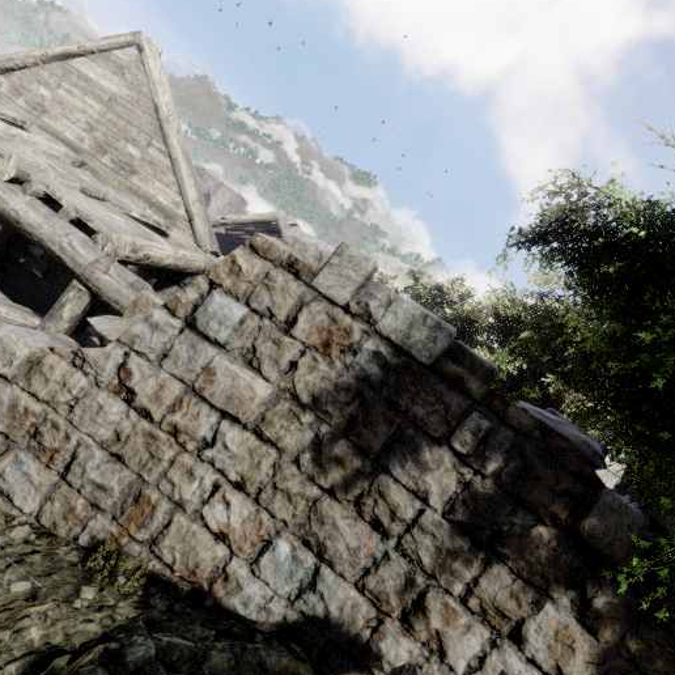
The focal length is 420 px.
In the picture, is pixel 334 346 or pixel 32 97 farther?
pixel 32 97

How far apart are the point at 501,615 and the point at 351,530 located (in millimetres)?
1208

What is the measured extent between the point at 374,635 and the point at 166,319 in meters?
2.96

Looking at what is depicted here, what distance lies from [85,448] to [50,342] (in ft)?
3.68

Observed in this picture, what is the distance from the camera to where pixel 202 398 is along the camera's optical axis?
3.44 meters

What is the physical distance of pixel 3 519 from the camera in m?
3.40

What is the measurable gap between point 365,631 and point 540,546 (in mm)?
1424

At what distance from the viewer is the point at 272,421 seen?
3.34 m

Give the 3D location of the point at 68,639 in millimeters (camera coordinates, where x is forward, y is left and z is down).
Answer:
(2458, 1600, 1801)

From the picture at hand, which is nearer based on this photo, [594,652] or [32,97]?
[594,652]

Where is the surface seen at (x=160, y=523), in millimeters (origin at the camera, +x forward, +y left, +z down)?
(3344, 1426, 1508)

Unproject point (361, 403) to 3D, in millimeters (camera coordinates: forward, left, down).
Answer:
(3269, -192, 524)

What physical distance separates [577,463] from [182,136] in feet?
30.9

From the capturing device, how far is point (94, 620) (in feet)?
8.64

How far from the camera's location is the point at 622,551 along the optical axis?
9.11 feet

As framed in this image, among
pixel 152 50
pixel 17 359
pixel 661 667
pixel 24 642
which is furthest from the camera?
pixel 152 50

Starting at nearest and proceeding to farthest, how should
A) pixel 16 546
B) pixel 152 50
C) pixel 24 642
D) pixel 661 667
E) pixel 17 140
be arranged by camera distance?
pixel 24 642 → pixel 661 667 → pixel 16 546 → pixel 17 140 → pixel 152 50

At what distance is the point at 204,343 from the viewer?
11.5ft

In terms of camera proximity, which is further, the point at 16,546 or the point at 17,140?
the point at 17,140

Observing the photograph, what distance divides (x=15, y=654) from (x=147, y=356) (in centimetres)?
204

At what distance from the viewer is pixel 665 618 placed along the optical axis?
268cm

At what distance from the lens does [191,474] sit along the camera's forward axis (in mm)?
3366

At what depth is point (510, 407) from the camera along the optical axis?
122 inches
